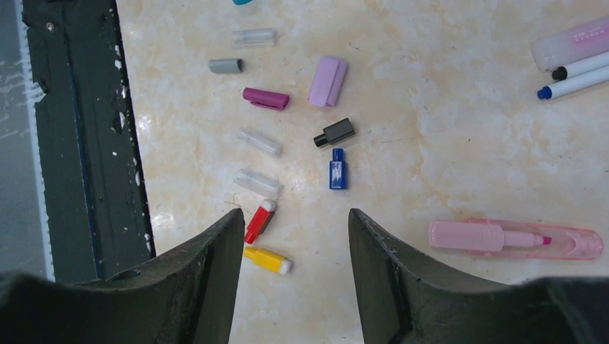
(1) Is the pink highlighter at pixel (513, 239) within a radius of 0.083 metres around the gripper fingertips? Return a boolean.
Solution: False
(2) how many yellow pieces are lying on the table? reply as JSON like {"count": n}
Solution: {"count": 1}
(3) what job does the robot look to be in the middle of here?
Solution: sorting or picking up small marker parts
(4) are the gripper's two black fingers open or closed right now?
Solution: open
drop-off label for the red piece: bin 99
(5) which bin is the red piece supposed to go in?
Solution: bin 99
